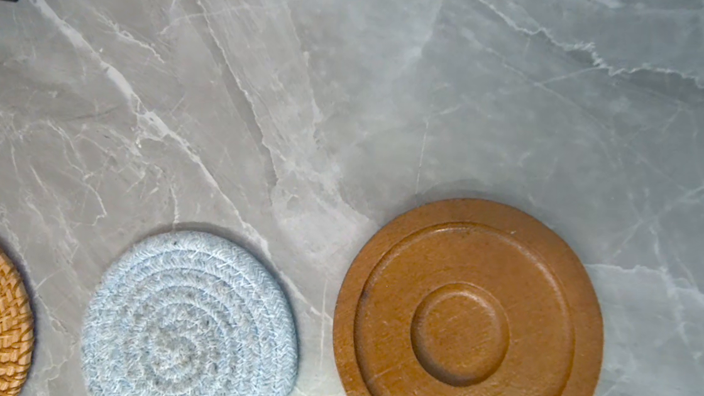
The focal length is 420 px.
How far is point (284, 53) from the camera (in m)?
0.202
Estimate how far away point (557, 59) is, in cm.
18.2
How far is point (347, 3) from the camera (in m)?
0.197
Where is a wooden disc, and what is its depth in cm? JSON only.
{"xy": [466, 307], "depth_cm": 18.5}
